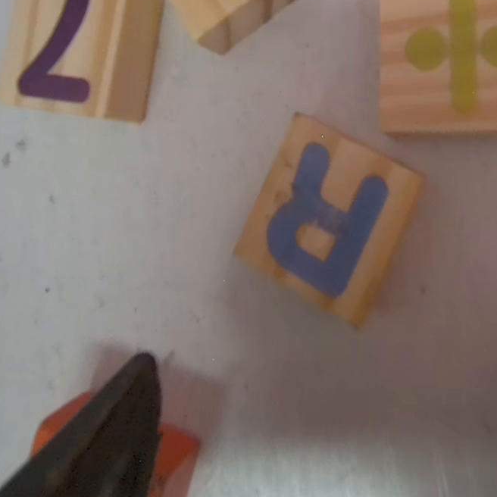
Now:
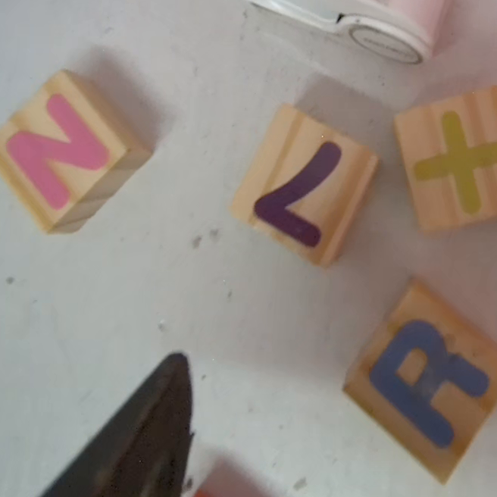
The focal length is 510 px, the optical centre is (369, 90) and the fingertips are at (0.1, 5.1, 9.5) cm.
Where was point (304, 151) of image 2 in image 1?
[53, 9]
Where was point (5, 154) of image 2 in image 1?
out of view
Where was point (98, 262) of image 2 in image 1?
out of view
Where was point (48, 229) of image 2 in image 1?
out of view
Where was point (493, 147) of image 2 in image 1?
out of view
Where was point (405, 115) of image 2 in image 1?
out of view
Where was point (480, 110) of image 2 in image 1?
out of view
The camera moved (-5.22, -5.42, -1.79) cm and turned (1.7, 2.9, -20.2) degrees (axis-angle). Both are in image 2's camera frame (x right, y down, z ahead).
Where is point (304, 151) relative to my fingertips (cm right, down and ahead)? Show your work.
Same point in image 1: (53, 9)
Lens distortion: small
Corrected for the turn = (53, 9) rotated by (-1.7, -2.9, 20.2) degrees = (66, -89)
Parallax in y = -89 - 151 = -240 px
Pixels from centre = -89 - 90 = -179 px
Depth = (focal length * move down - pixels from centre * move ahead) / parallax = (510 * (-5.42) - (-179) * (-1.79)) / (-240) = (-2764.2 - 320.41) / (-240) = -3084.61 / (-240) = 12.9 cm
Right of the camera = (x - centre x) * depth / focal length = (304 - 369) * 12.9 / 510 = -1.6 cm
Down from the camera = (y - centre y) * depth / focal length = (151 - 90) * 12.9 / 510 = 1.5 cm
From the fingertips = (right, down, depth) - fingertips = (-1.6, 1.5, 12.9) - (0.1, 5.1, 9.5) = (-1.7, -3.6, 3.4) cm
Would the fingertips close on that exact spot? no
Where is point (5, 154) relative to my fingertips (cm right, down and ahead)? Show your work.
Same point in image 1: out of view, so can't triangulate
Estimated depth ~ 13.8 cm
Right of the camera = (x - centre x) * depth / focal length = (5 - 369) * 13.8 / 510 = -9.8 cm
Down from the camera = (y - centre y) * depth / focal length = (154 - 90) * 13.8 / 510 = 1.7 cm
From the fingertips = (right, down, depth) - fingertips = (-9.8, 1.7, 13.8) - (0.1, 5.1, 9.5) = (-9.9, -3.4, 4.3) cm
Would the fingertips close on that exact spot? no
